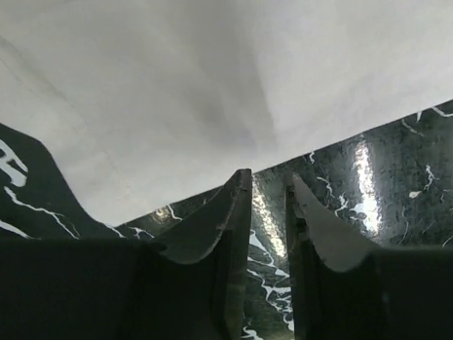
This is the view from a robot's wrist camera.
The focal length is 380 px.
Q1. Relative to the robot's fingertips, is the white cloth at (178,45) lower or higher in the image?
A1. higher

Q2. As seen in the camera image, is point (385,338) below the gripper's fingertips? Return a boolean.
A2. true

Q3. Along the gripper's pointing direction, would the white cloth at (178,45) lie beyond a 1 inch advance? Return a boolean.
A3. true

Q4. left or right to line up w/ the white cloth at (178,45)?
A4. left

